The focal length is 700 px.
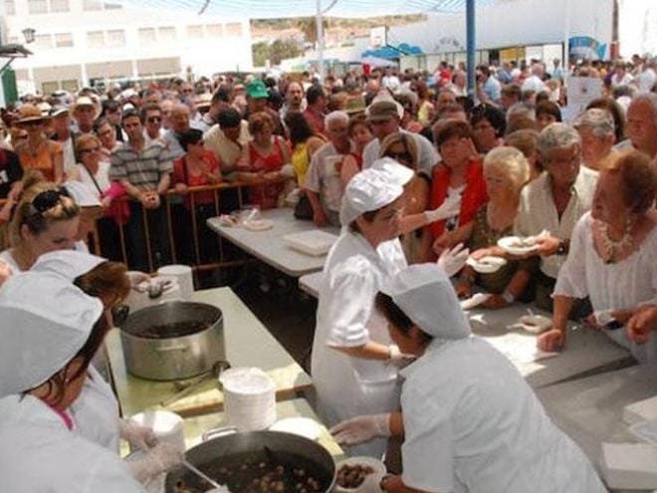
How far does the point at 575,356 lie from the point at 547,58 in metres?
21.7

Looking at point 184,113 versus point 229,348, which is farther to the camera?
point 184,113

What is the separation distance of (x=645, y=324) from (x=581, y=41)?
842 inches

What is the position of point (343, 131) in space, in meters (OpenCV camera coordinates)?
(0.13, -0.94, 5.74)

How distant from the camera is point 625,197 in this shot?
2.94 meters

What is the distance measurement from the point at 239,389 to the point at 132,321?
2.68 ft

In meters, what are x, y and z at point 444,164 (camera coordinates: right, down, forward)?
(0.77, -0.55, 4.69)

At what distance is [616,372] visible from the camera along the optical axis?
302cm

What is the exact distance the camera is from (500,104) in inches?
400

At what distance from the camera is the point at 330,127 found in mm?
5763

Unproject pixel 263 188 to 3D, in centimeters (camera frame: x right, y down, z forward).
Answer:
(-61, -54, 652)

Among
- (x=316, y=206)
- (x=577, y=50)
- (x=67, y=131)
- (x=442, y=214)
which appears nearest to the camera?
(x=442, y=214)

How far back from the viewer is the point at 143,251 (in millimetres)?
6340

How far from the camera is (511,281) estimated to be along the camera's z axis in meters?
3.87

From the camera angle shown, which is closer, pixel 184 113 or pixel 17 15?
pixel 184 113

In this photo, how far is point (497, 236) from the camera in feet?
13.0

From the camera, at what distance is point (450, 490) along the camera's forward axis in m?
1.98

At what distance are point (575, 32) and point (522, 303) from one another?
22.0m

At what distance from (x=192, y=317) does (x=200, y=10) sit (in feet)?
39.7

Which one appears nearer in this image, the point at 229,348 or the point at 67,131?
the point at 229,348

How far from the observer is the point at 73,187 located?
135 inches

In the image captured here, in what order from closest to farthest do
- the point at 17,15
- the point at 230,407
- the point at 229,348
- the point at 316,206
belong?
the point at 230,407, the point at 229,348, the point at 316,206, the point at 17,15

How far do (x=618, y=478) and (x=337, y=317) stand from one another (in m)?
1.10
